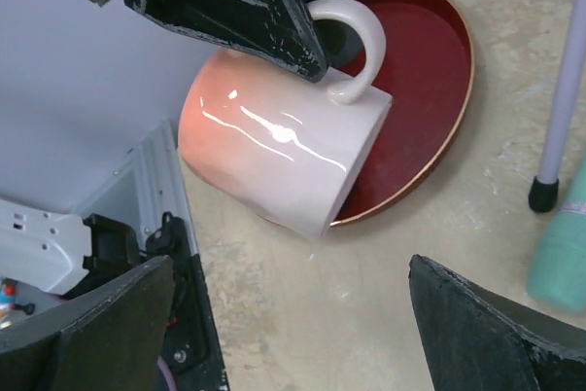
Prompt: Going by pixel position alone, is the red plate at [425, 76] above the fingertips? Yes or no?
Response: Yes.

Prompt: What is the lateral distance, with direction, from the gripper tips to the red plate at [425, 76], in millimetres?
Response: It comes to 136 millimetres right.

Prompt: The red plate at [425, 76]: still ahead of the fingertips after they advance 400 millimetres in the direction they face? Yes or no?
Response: no

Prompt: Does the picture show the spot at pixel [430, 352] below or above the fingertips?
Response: In the picture, the spot at pixel [430, 352] is below the fingertips.

